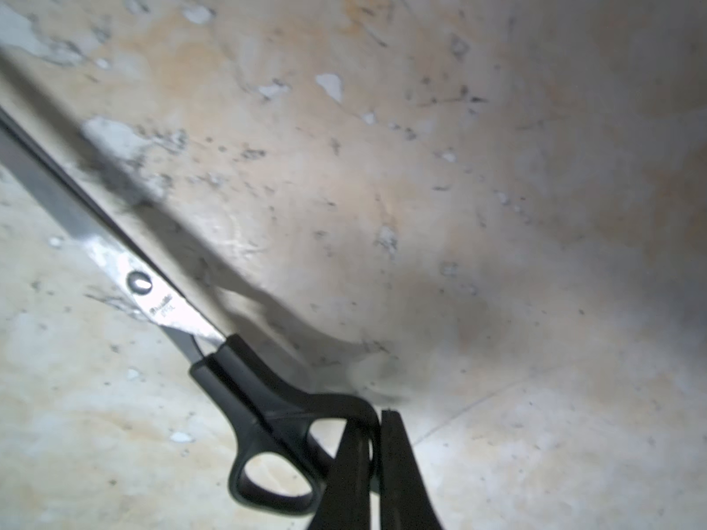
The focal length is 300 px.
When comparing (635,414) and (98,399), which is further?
(635,414)

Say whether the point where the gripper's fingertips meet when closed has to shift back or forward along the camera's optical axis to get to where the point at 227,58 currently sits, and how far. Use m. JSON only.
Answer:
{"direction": "back", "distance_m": 0.019}

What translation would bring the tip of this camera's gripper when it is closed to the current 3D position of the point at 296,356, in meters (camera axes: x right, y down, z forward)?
(-0.026, -0.019, 0.009)

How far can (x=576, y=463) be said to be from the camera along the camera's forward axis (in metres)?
0.14

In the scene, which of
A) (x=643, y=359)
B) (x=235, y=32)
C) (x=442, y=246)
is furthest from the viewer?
(x=643, y=359)

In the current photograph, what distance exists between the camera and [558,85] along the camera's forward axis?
84 millimetres

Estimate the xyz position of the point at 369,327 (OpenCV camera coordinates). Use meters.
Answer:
(0.006, 0.020, 0.104)

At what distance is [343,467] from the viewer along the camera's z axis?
0.07 m

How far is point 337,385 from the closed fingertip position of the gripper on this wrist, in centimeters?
2.0

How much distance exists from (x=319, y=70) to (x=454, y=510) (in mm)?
175

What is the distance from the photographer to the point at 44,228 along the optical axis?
0.283ft

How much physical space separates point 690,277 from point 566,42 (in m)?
0.10

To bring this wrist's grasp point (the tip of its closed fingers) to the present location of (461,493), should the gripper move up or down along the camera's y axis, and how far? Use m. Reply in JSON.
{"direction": "down", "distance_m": 0.048}

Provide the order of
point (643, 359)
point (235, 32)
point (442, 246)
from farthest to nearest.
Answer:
point (643, 359)
point (442, 246)
point (235, 32)

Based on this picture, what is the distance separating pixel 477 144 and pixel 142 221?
0.328 feet

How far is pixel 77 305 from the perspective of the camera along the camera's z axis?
0.09m

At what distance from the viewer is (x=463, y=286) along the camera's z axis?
102 mm

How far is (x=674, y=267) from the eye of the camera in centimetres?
10.7

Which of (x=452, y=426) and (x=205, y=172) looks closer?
(x=205, y=172)

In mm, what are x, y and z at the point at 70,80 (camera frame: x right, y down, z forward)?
(-69, -42, 76)

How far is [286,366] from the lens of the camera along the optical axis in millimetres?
106

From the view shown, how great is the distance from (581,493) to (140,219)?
0.22 m

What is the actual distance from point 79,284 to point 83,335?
1.6 cm

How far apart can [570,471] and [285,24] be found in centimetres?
20.1

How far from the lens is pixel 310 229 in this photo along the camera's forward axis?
3.62 inches

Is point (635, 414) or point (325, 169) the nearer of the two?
point (325, 169)

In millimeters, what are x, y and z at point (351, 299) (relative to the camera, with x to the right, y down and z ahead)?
(0, 11, 100)
